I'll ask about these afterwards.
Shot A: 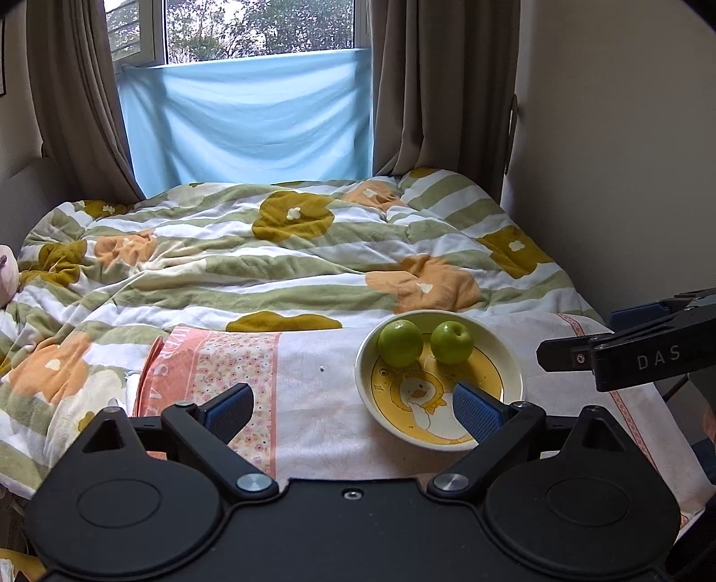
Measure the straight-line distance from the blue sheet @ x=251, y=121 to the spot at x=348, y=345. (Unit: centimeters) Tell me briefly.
About 131.1cm, straight-line.

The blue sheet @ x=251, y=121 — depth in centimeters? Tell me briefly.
Maybe 128.0cm.

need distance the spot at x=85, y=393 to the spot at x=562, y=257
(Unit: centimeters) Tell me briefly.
They're about 153.1cm apart.

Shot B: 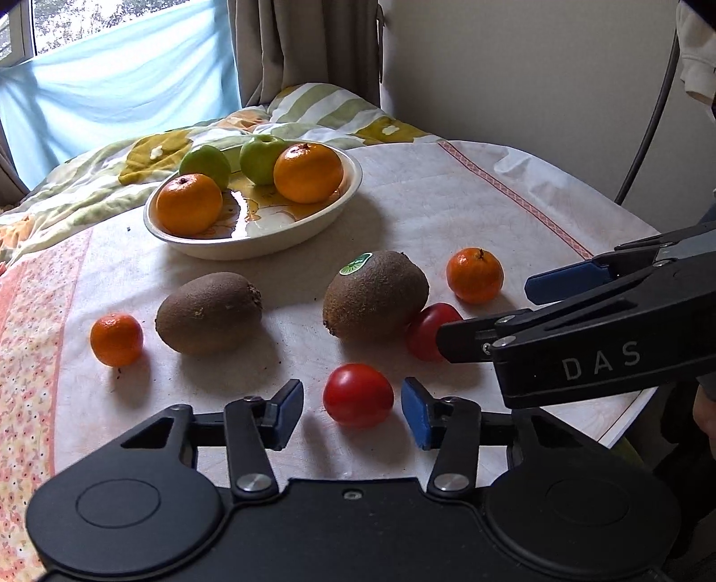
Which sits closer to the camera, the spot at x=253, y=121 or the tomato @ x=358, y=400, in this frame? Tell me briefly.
The tomato @ x=358, y=400 is closer.

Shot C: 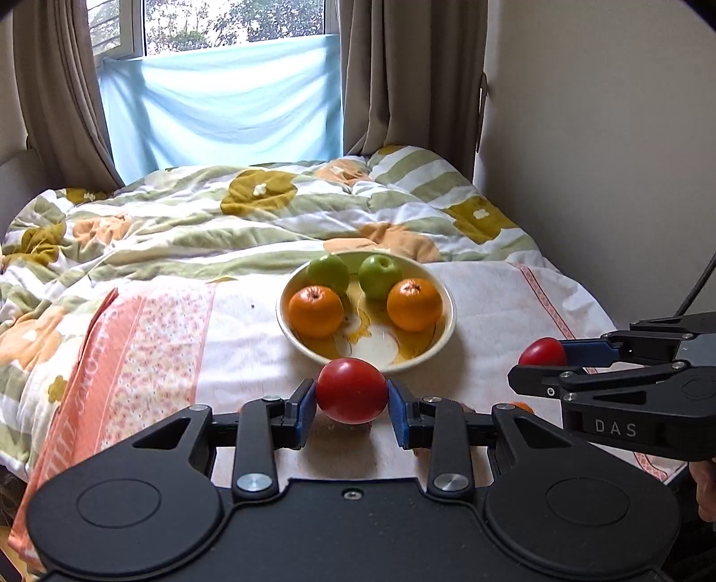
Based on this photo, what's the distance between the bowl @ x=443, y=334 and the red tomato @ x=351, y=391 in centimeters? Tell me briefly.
About 23.1cm.

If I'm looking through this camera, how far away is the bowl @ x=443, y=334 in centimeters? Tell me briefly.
I'd estimate 34.6cm.

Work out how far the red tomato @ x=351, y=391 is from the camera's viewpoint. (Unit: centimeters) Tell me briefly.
13.7cm from the camera.

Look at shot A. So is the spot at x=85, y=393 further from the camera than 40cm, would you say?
yes

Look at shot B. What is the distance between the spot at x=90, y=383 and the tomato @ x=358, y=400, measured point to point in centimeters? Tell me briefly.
Roughly 18.2cm.

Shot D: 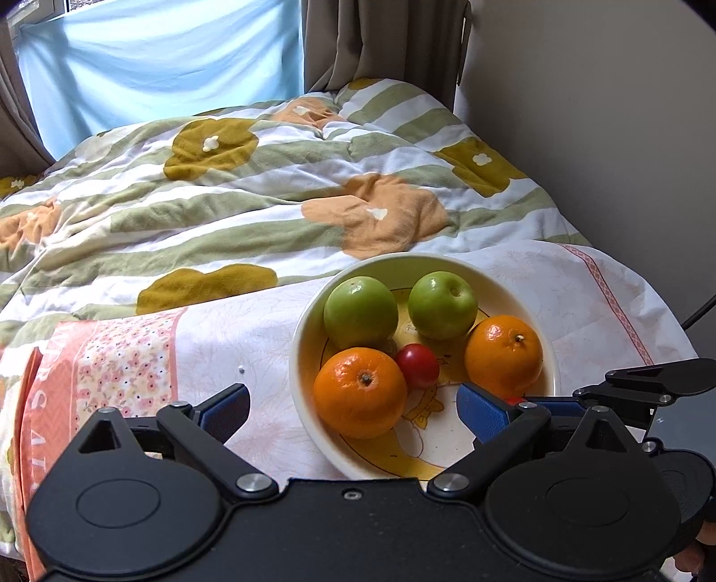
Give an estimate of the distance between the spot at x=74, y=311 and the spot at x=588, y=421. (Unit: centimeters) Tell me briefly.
74.2cm or so.

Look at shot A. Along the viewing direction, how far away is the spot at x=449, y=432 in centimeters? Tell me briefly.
33.4cm or so.

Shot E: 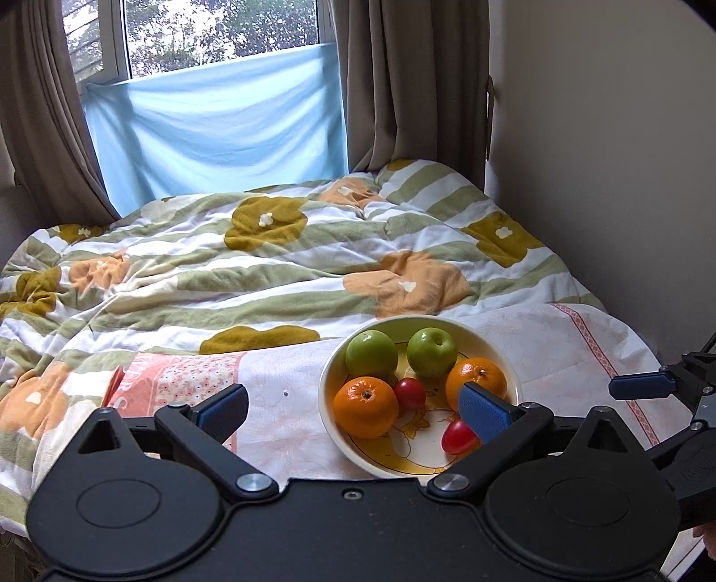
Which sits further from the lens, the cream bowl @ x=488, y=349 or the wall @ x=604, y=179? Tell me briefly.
the wall

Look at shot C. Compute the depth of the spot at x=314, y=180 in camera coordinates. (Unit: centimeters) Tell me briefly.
The depth is 96.9cm.

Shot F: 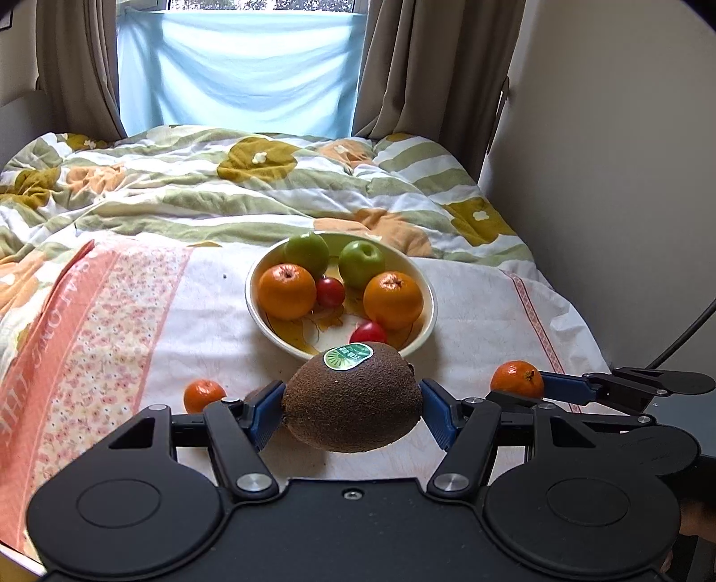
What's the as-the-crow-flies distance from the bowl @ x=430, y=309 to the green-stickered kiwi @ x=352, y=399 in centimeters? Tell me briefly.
Looks like 24.1cm.

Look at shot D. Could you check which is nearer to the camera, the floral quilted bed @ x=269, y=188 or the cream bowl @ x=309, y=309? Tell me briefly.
The cream bowl, I think.

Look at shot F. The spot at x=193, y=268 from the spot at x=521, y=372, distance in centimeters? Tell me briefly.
roughly 37.0cm

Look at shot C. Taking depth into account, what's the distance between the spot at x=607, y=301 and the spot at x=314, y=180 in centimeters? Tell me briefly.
roughly 96.7cm

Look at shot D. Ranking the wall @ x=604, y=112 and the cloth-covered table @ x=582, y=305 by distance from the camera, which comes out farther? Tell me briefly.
The wall is the more distant one.

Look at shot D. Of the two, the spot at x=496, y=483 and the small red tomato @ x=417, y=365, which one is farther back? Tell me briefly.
Farther: the small red tomato @ x=417, y=365

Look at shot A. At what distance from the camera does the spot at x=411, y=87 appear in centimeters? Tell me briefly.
Roughly 101.6cm from the viewpoint.

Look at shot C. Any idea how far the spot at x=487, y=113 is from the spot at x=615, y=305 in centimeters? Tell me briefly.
About 98.0cm apart.

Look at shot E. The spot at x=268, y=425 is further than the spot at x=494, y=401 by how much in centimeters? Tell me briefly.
Roughly 21.3cm.

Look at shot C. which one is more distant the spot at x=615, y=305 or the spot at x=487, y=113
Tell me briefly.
The spot at x=487, y=113, by depth.

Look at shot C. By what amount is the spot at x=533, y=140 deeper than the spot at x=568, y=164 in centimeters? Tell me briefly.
The spot at x=533, y=140 sits 13.9cm further back.

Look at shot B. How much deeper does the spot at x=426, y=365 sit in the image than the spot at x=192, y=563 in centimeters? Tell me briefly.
Estimated 14.9cm.

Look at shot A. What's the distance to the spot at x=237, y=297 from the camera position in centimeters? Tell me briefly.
Roughly 79.5cm from the viewpoint.

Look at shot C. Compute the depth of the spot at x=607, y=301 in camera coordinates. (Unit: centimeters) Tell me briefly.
Estimated at 78.1cm.

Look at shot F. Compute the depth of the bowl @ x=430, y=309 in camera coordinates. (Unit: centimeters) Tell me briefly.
The camera is 34.6cm from the bowl @ x=430, y=309.

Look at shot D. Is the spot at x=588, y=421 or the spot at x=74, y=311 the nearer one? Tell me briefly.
Pretty sure it's the spot at x=588, y=421.

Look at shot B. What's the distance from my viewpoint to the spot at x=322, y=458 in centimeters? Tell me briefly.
15.1cm or so.

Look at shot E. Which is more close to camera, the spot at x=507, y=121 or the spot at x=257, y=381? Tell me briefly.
It looks like the spot at x=257, y=381 is nearer.

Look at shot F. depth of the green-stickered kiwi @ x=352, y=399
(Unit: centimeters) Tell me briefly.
12.1cm, roughly.

